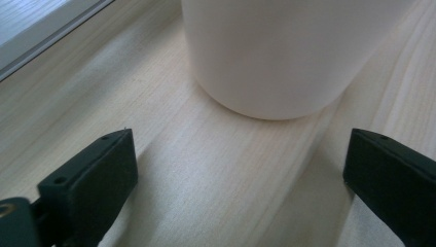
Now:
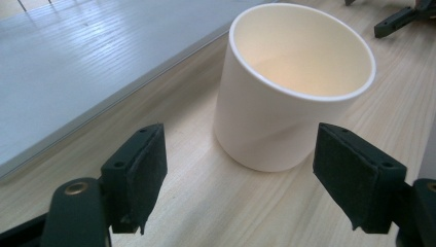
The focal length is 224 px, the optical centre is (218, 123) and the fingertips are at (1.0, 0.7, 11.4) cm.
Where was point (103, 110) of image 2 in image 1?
[18, 62]
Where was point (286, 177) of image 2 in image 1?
[315, 125]
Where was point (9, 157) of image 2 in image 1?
out of view
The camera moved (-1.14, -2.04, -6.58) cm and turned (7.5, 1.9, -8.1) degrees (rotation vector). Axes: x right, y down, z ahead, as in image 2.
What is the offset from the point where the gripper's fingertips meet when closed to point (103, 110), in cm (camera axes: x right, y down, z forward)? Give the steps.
In image 1: (18, 62)
Lens distortion: small
Without the rotation = (18, 62) rotated by (-7.5, -1.9, 8.1) degrees = (20, 64)
Parallax in x = 20 - 103 = -83 px
Pixels from centre = 20 - 218 = -198 px
Depth = (focal length * move right - pixels from centre * move ahead) / parallax = (224 * (-1.14) - (-198) * (-6.58)) / (-83) = (-255.36 - 1302.84) / (-83) = -1558.2 / (-83) = 18.8 cm
Right of the camera = (x - centre x) * depth / focal length = (103 - 218) * 18.8 / 224 = -9.7 cm
Down from the camera = (y - centre y) * depth / focal length = (110 - 123) * 18.8 / 224 = -1.1 cm
From the fingertips = (right, down, depth) - fingertips = (-9.7, -1.1, 18.8) - (1.0, 0.7, 11.4) = (-10.7, -1.8, 7.4) cm
Is that point where the fingertips would close? no
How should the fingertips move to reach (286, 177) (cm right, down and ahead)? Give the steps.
In image 1: (315, 125)
Lens distortion: small
Without the rotation = (315, 125) rotated by (-7.5, -1.9, 8.1) degrees = (304, 167)
Parallax in x = 304 - 286 = 18 px
Pixels from centre = 304 - 218 = 86 px
Depth = (focal length * move right - pixels from centre * move ahead) / parallax = (224 * (-1.14) - 86 * (-6.58)) / 18 = (-255.36 - (-565.88)) / 18 = 310.52 / 18 = 17.3 cm
Right of the camera = (x - centre x) * depth / focal length = (286 - 218) * 17.3 / 224 = 5.3 cm
Down from the camera = (y - centre y) * depth / focal length = (177 - 123) * 17.3 / 224 = 4.2 cm
From the fingertips = (right, down, depth) - fingertips = (5.3, 4.2, 17.3) - (1.0, 0.7, 11.4) = (4.3, 3.5, 5.9) cm
Is that point where the fingertips would close? no
